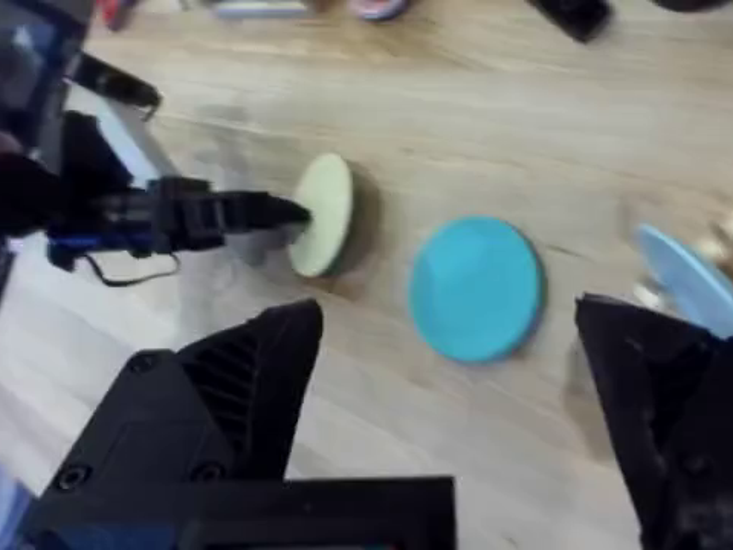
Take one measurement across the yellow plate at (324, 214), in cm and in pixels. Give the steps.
Real size ≈ 11.6 cm
Opposite edges: (317, 275), (328, 153)
Apparent size = sqrt((328 - 317)^2 + (275 - 153)^2) = 122 px
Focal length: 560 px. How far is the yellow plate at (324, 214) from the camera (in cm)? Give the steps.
Distance = focal length * real size / apparent size = 560 * 11.6 / 122 = 53.2 cm
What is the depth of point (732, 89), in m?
0.384
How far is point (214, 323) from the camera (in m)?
0.591
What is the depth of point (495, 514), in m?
0.409
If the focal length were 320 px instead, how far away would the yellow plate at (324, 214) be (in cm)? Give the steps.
Distance = focal length * real size / apparent size = 320 * 11.6 / 122 = 30.4 cm
